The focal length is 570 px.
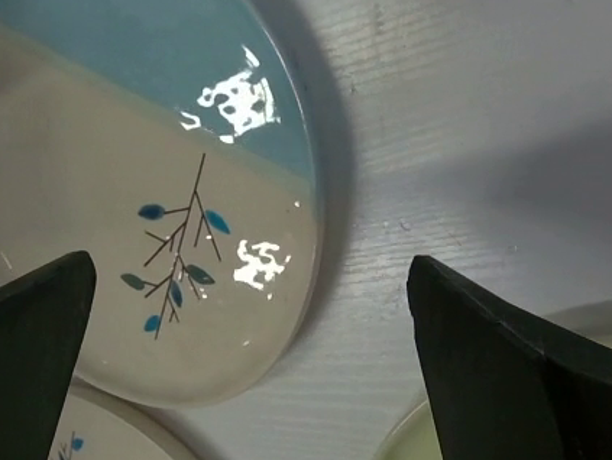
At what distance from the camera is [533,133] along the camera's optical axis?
0.526 feet

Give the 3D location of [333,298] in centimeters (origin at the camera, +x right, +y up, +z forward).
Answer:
(1.0, -2.4, 20.7)

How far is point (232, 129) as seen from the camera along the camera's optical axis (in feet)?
0.668

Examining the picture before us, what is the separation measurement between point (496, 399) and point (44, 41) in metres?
0.228

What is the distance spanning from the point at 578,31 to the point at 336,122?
0.073 meters

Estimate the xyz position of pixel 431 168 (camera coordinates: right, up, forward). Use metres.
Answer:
(0.038, 0.019, 0.176)

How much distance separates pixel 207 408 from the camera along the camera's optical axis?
25.8 centimetres

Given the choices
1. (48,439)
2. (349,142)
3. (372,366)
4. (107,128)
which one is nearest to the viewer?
(48,439)

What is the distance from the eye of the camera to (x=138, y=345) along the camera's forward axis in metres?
0.265

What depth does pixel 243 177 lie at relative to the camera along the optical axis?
20.8 cm

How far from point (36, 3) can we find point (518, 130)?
0.198 meters

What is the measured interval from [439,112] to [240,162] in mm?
74

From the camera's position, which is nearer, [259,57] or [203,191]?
[259,57]

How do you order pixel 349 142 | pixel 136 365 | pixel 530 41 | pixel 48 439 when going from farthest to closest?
pixel 136 365, pixel 349 142, pixel 530 41, pixel 48 439

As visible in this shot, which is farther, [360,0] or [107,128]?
[107,128]

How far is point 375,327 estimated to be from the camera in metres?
0.203

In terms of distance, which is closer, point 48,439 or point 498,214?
point 48,439

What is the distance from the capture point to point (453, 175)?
17.4cm

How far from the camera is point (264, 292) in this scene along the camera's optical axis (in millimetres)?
219

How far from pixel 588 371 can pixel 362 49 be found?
0.124 meters

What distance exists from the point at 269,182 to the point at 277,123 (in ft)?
0.072

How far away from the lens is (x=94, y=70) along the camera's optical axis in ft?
0.739

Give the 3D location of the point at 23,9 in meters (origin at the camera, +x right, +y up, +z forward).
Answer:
(-0.123, 0.096, 0.232)
